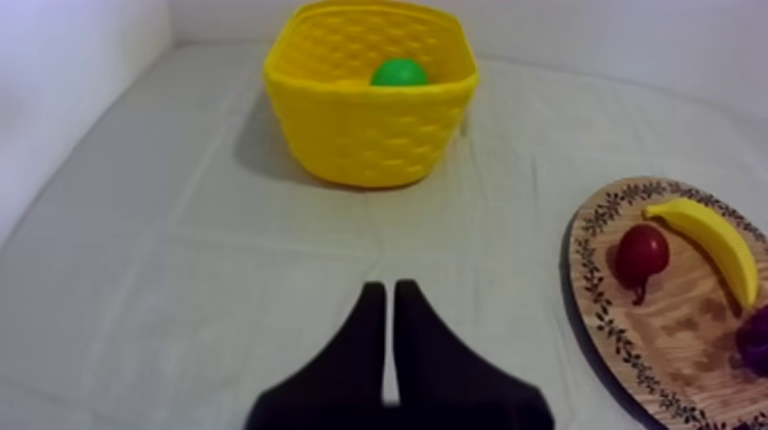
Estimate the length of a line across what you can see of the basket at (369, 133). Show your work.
Actual size ≈ 17.4 cm
Opposite edges: (269, 94), (471, 94)
Apparent size = 471 − 269 = 202 px
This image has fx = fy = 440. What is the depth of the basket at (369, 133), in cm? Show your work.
Depth = focal length × actual size ÷ apparent size = 440 × 17.4 ÷ 202 = 37.9 cm
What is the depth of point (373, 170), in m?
0.404
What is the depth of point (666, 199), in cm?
42.7
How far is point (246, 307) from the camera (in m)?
0.331
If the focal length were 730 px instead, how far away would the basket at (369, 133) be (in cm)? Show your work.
Depth = focal length × actual size ÷ apparent size = 730 × 17.4 ÷ 202 = 62.9 cm
